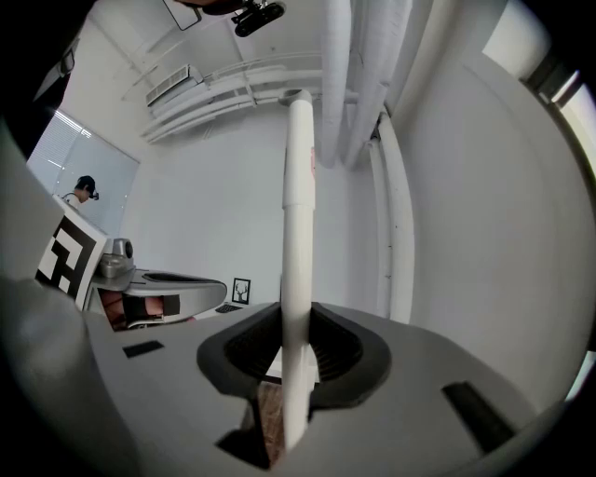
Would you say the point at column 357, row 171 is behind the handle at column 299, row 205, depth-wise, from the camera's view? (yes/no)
yes
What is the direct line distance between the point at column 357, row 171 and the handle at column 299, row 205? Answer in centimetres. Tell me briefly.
They're about 128.6 cm apart.
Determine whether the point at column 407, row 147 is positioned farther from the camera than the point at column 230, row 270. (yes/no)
no
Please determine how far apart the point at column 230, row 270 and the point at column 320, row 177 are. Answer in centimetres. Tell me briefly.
Roughly 111.5 cm in a straight line.
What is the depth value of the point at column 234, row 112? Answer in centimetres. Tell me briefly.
152.5 cm or so.
